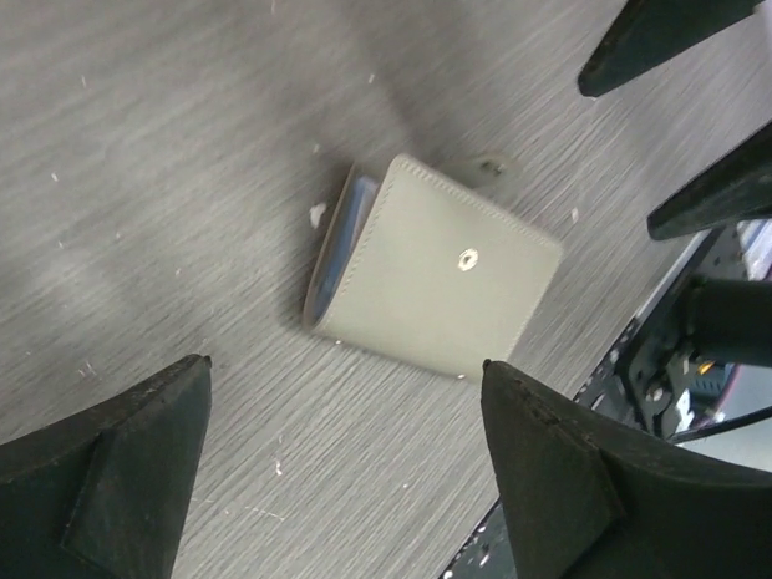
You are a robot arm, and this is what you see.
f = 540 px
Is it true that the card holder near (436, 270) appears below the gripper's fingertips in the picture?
no

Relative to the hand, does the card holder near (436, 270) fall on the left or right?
right

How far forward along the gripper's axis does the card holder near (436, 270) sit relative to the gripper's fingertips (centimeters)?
6.9

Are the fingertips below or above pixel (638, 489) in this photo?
above

